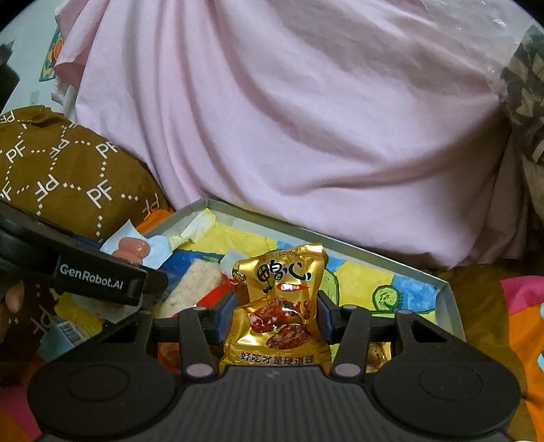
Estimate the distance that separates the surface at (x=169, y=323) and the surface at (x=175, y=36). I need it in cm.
41.1 centimeters.
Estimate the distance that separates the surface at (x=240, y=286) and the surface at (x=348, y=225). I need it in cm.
19.6 centimeters.
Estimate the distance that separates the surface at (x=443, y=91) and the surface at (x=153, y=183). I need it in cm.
44.9 centimeters.
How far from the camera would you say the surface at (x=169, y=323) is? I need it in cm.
8.4 centimeters.
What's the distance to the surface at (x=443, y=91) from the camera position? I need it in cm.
27.8 centimeters.
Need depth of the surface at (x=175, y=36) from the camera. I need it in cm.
27.9 centimeters.
